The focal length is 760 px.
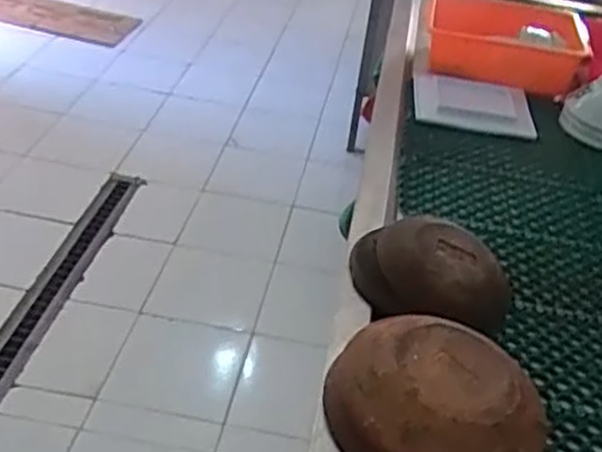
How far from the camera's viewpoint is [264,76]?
2876 mm

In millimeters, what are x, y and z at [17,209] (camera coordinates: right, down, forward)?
(-791, -47, 2165)

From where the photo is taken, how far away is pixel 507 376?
0.709m

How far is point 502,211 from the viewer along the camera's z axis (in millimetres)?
1052

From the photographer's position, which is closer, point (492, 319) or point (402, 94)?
point (492, 319)

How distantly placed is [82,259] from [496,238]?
1327 millimetres

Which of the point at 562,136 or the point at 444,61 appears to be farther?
the point at 444,61

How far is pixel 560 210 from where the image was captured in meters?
1.071

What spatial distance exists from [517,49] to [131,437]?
1121mm

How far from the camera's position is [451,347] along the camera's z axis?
721mm

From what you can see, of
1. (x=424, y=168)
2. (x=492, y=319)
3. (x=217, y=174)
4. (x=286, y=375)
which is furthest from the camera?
(x=217, y=174)

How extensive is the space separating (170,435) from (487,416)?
44.30 inches

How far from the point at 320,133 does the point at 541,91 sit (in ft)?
4.266

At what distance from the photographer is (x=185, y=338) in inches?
74.93

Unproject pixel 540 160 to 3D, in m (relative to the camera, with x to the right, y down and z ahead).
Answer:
(0.375, -0.103, 1.168)

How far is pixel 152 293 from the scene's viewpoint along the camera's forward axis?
2.039 m

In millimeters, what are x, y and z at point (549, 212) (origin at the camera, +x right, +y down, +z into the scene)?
(355, -19, 1062)

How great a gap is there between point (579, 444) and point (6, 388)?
137.8 centimetres

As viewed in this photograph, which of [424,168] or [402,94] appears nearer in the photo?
[424,168]

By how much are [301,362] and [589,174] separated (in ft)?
3.714

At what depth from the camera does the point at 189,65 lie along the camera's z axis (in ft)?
9.497

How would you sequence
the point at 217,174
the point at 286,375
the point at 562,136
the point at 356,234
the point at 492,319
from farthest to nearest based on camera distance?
the point at 217,174 → the point at 286,375 → the point at 562,136 → the point at 356,234 → the point at 492,319

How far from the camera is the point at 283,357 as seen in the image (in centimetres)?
208.8
